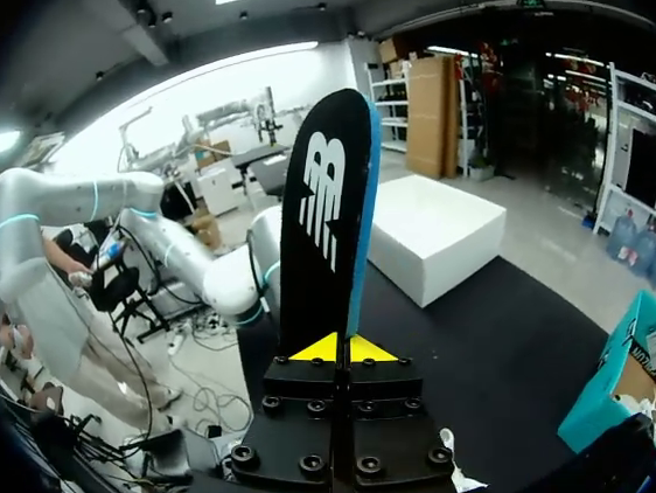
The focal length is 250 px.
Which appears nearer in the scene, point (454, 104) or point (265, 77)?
point (454, 104)

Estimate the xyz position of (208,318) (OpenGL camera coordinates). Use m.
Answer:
(-0.926, -0.547, -1.690)

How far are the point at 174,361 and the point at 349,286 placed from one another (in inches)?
73.37

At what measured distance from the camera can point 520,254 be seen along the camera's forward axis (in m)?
1.55

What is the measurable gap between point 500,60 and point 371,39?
2803mm

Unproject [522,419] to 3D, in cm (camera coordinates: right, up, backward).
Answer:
(31.1, -28.8, -23.1)

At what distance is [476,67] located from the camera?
6.730ft

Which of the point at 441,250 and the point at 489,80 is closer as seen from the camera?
the point at 441,250

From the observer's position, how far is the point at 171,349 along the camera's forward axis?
1445 millimetres

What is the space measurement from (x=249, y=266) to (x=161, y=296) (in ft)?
5.46

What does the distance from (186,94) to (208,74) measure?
52.8 cm

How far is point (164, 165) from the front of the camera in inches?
53.60

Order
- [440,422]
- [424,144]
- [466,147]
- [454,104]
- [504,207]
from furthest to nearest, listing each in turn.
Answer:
[424,144], [466,147], [454,104], [504,207], [440,422]

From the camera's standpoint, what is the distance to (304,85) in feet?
12.99

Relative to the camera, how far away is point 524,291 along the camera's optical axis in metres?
0.45

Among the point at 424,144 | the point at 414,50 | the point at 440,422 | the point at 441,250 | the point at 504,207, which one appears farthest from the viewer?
the point at 414,50

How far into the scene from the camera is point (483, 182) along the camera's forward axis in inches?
108.89

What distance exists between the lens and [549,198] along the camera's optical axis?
83.71 inches

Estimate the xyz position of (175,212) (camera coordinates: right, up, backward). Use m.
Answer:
(-2.661, 0.590, -3.694)

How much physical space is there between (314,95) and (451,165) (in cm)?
289.7

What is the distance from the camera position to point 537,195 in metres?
2.23

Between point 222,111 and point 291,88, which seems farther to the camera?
point 291,88

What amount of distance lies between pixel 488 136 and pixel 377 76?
108.81 inches
